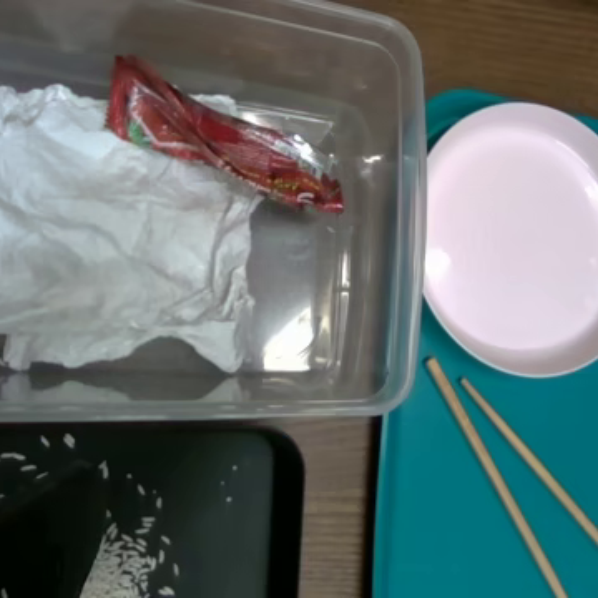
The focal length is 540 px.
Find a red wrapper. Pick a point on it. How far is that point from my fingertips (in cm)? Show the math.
Where the fingertips would meet: at (358, 492), depth ≈ 9.5 cm
Red wrapper: at (156, 117), depth ≈ 28.2 cm
Ahead = object depth - fingertip depth = 28.2 - 9.5 = 18.7 cm
Right of the fingertips ≈ -10.8 cm
Down from the fingertips ≈ -13.0 cm
Straight-line distance = √(ahead² + right² + down²) = √(18.7² + (-10.8)² + (-13.0)²) = 25.2 cm
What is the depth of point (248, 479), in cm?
31.6
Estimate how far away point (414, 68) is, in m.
0.252
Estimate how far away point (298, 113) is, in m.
0.337
